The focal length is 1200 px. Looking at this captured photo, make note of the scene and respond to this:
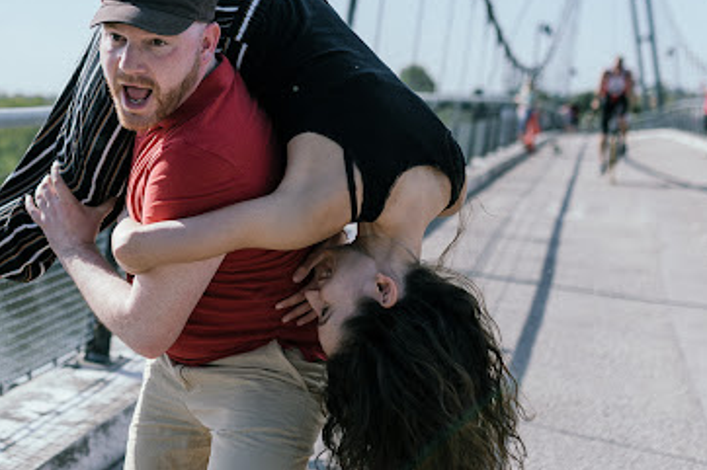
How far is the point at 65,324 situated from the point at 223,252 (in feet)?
8.56

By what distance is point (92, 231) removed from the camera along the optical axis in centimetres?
224

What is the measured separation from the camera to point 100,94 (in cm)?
229

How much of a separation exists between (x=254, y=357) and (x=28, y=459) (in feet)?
4.99

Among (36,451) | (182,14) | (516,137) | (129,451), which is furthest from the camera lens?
(516,137)

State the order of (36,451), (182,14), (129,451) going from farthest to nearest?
(36,451)
(129,451)
(182,14)

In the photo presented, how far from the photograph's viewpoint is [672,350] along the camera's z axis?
5.76m

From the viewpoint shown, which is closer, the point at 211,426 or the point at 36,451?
the point at 211,426

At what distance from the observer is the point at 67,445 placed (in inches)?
139

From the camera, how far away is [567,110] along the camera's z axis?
178ft

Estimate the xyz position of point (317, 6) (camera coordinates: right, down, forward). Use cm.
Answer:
(-7, -45, 235)

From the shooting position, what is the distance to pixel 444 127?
2.26 m

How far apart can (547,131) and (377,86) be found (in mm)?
42410

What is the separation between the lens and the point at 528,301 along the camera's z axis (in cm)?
673

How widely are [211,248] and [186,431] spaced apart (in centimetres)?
51

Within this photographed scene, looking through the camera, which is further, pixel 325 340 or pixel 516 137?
pixel 516 137

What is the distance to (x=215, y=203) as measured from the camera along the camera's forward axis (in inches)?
76.4

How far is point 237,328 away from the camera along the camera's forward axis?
2.14 m

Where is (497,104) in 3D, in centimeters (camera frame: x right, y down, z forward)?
(258, -236, 2177)

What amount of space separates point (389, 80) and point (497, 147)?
2003 centimetres

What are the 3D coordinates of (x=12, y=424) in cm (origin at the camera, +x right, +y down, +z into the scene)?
(-106, 59, 369)

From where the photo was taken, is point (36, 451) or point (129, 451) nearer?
point (129, 451)

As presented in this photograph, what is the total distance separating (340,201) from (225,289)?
288 millimetres
